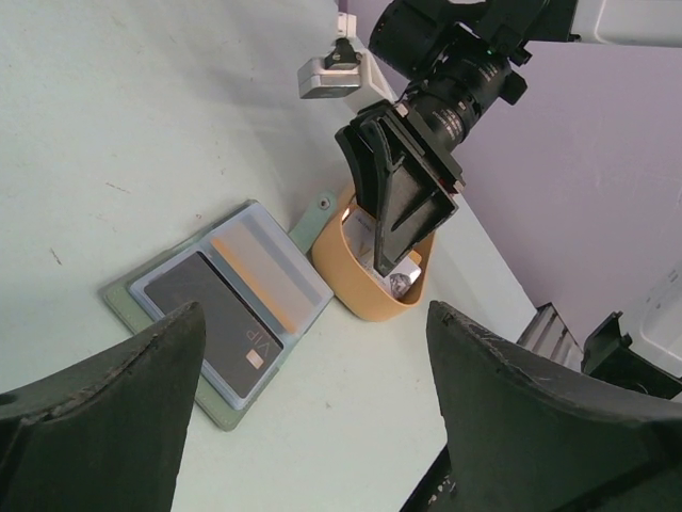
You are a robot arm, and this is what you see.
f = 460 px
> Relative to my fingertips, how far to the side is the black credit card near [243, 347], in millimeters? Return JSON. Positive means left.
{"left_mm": 45}
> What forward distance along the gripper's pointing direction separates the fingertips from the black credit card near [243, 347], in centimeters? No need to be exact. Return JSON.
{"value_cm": 6}
